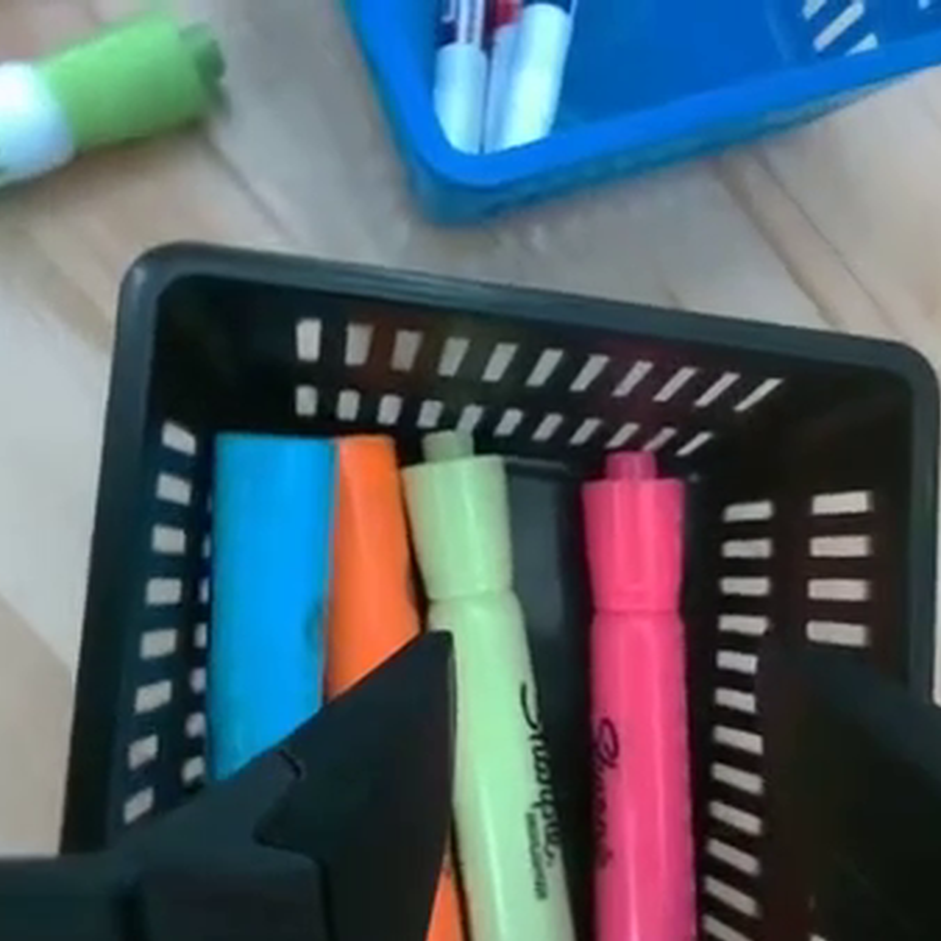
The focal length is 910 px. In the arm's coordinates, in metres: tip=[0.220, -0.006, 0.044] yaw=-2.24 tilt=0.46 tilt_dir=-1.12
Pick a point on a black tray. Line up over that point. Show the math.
Black tray: pixel (157, 332)
Spot straight below the gripper: (529, 629)
Gap right in the picture: about -0.054 m
Gap up in the picture: about 0.040 m
Picture right, in the arm's axes = (cos(yaw), sin(yaw)) = (cos(-2.24), sin(-2.24)) = (-0.620, -0.784)
Picture up, in the arm's axes = (-sin(yaw), cos(yaw)) = (0.784, -0.620)
Move = gap right * picture right + gap up * picture up = -0.054 * (-0.620, -0.784) + 0.040 * (0.784, -0.620) = (0.065, 0.018) m
Goal = tip + move = (0.220, -0.006) + (0.065, 0.018) = (0.285, 0.012) m
Distance to move = sqrt(0.065^2 + 0.018^2) = 0.067 m
Lined up before moving (within 0.02 m)? 0.067 >= 0.02, so no
